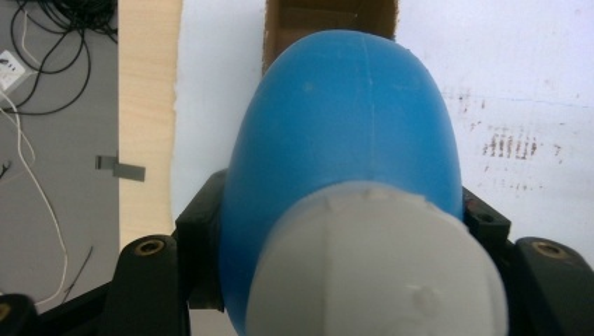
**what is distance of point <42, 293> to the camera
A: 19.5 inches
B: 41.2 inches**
B

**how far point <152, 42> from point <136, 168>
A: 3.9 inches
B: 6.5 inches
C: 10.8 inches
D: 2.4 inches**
B

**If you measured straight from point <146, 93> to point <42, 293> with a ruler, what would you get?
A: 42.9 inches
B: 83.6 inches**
A

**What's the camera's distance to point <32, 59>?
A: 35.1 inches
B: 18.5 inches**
A

